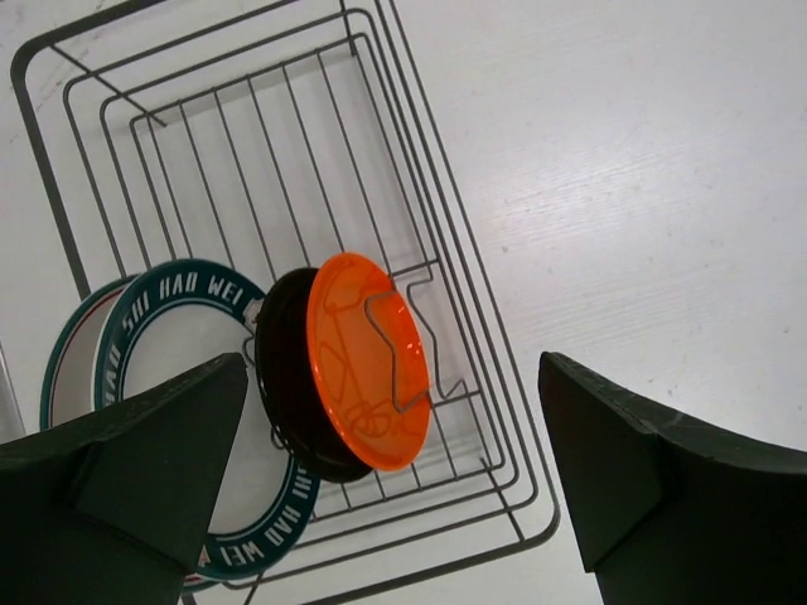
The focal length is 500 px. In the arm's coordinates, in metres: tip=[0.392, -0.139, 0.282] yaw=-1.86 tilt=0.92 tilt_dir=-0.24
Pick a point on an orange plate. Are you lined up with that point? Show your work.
Orange plate: at (368, 361)
Where the gripper would land if lowered straight down: (420, 340)
Offset right in the image ≈ -0.032 m
Offset up in the image ≈ -0.013 m
Image right, in the arm's axes = (cos(yaw), sin(yaw)) = (cos(-1.86), sin(-1.86)) = (-0.285, -0.958)
Image up, in the arm's axes = (-sin(yaw), cos(yaw)) = (0.958, -0.285)
Move = offset right * image right + offset up * image up = -0.032 * (-0.285, -0.958) + (-0.013) * (0.958, -0.285) = (-0.003, 0.034) m
Target = tip + move = (0.392, -0.139) + (-0.003, 0.034) = (0.389, -0.105) m
Length of the move = sqrt((-0.003)^2 + 0.034^2) = 0.034 m
Lined up (within 0.02 m)? 0.034 >= 0.02, so no
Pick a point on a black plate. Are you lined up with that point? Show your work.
Black plate: at (285, 377)
Where the gripper would land if lowered straight down: (420, 340)
Offset right in the image ≈ -0.077 m
Offset up in the image ≈ -0.020 m
Image right, in the arm's axes = (cos(yaw), sin(yaw)) = (cos(-1.86), sin(-1.86)) = (-0.285, -0.958)
Image up, in the arm's axes = (-sin(yaw), cos(yaw)) = (0.958, -0.285)
Move = offset right * image right + offset up * image up = -0.077 * (-0.285, -0.958) + (-0.020) * (0.958, -0.285) = (0.003, 0.079) m
Target = tip + move = (0.392, -0.139) + (0.003, 0.079) = (0.395, -0.060) m
Length of the move = sqrt(0.003^2 + 0.079^2) = 0.079 m
Lined up (within 0.02 m)? 0.079 >= 0.02, so no
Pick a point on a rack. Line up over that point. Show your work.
Rack: at (252, 151)
Where the gripper would land if lowered straight down: (420, 340)
Offset right in the image ≈ -0.143 m
Offset up in the image ≈ 0.160 m
Image right, in the arm's axes = (cos(yaw), sin(yaw)) = (cos(-1.86), sin(-1.86)) = (-0.285, -0.958)
Image up, in the arm's axes = (-sin(yaw), cos(yaw)) = (0.958, -0.285)
Move = offset right * image right + offset up * image up = -0.143 * (-0.285, -0.958) + 0.160 * (0.958, -0.285) = (0.194, 0.091) m
Target = tip + move = (0.392, -0.139) + (0.194, 0.091) = (0.586, -0.048) m
Length of the move = sqrt(0.194^2 + 0.091^2) = 0.214 m
Lined up before the move (within 0.02 m)? 0.214 >= 0.02, so no
